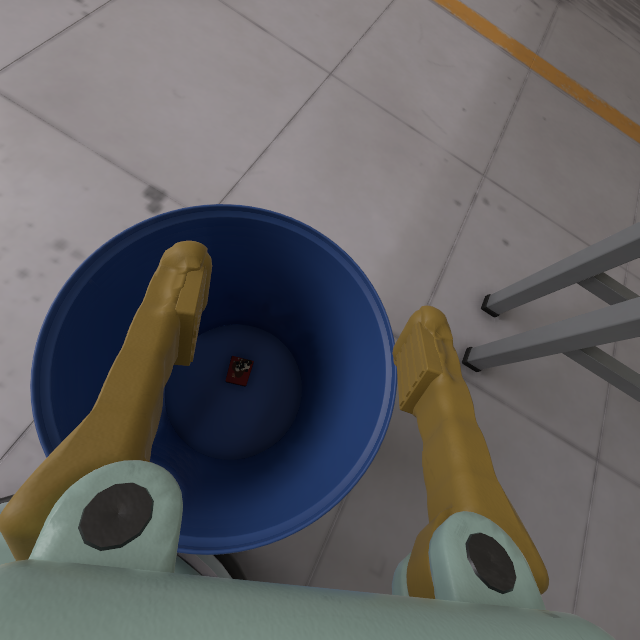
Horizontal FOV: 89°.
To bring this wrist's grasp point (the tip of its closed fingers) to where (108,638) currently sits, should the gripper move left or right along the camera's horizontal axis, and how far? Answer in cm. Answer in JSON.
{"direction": "left", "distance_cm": 1.6}

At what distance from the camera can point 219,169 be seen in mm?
575

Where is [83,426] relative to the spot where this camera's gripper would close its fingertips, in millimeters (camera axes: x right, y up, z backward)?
(-39, -25, 76)

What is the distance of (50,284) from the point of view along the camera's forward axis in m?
0.456

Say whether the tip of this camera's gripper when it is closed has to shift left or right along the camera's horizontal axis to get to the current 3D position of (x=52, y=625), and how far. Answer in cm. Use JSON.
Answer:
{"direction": "left", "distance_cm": 2.1}

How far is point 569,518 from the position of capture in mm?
545

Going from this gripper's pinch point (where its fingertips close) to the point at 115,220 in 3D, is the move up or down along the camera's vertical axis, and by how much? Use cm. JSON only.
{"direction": "up", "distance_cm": 14.8}

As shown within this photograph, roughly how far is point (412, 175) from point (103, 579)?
0.758 metres

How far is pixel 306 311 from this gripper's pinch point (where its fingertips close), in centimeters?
24.5

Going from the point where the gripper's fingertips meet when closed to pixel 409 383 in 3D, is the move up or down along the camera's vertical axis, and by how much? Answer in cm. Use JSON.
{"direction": "down", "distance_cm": 2.8}

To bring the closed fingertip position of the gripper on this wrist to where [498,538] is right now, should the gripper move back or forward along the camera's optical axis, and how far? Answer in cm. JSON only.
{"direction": "back", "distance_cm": 7.2}

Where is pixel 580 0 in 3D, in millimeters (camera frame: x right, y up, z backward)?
(877, 1076, -1098)

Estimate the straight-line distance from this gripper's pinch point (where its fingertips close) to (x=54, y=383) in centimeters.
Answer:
18.3

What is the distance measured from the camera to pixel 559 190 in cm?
78.4

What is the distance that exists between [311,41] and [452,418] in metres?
0.906

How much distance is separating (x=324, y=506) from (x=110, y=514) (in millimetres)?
196

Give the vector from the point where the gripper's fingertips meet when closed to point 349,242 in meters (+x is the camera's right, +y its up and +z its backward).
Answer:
(0.058, 0.136, -0.461)

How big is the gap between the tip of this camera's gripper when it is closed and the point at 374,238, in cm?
51.1

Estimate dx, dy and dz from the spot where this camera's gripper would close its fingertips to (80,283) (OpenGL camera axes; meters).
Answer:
(-0.158, 0.019, -0.085)

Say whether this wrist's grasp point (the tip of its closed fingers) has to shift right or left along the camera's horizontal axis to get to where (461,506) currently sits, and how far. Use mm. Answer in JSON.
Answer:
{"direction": "right", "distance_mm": 35}
